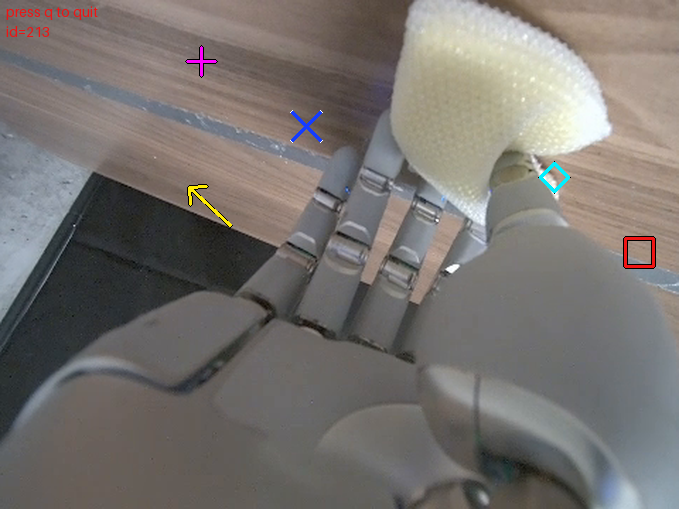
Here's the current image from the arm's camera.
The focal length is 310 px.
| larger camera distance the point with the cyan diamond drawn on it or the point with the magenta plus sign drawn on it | The point with the magenta plus sign drawn on it |
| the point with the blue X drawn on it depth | 18 cm |
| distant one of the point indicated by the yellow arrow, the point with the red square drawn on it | The point indicated by the yellow arrow |
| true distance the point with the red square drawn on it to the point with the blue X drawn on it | 19 cm |
